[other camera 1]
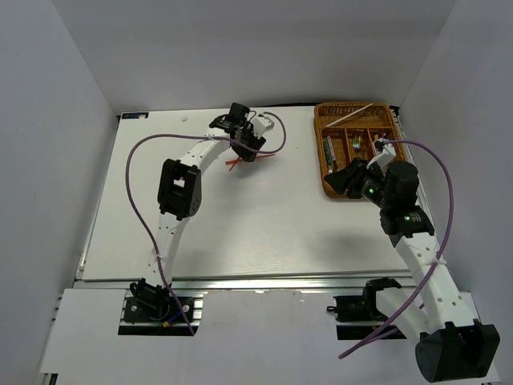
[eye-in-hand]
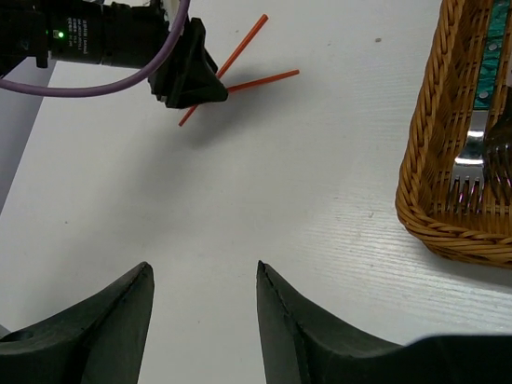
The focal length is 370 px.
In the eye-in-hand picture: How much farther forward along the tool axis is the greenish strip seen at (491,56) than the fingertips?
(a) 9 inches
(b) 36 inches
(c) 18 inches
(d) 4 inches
a

